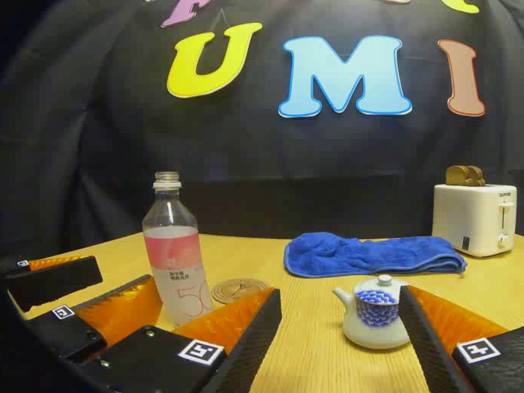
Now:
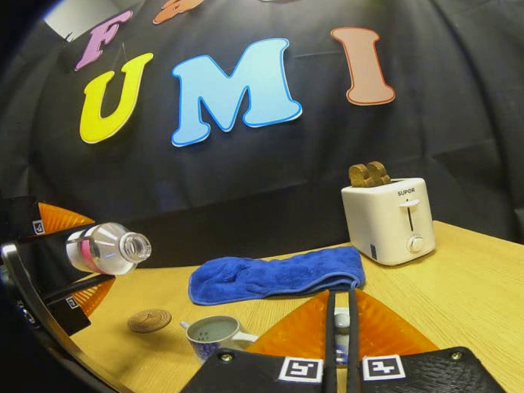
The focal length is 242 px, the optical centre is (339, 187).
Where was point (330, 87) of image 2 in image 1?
[431, 92]
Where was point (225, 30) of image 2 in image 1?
[334, 17]
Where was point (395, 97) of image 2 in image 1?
[485, 112]
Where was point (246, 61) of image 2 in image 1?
[361, 52]
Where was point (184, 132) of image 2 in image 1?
[293, 105]
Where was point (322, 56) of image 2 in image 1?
[426, 62]
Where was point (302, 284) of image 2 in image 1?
[411, 263]
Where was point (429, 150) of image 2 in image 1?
[506, 165]
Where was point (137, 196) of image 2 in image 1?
[223, 159]
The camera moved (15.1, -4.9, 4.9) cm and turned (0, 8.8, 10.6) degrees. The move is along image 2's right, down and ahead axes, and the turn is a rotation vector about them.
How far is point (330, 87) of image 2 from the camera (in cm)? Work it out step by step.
Match in image 1: (431, 92)
Lens distortion: too large to triangulate
Estimated depth ≈ 63.9 cm
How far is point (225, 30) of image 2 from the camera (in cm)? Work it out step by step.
Match in image 1: (334, 17)
Lens distortion: too large to triangulate
Estimated depth ≈ 57.7 cm
